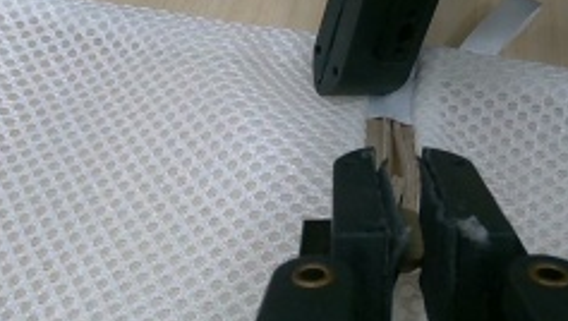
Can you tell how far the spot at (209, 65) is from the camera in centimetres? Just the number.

16.9

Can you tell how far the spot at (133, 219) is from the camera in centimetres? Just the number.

14.5

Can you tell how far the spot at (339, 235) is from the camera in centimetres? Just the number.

7.6

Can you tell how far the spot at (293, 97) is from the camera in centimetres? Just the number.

16.1

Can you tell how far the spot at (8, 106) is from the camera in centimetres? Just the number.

16.4

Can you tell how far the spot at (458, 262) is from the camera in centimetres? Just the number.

7.2

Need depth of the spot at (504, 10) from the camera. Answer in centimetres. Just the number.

16.1

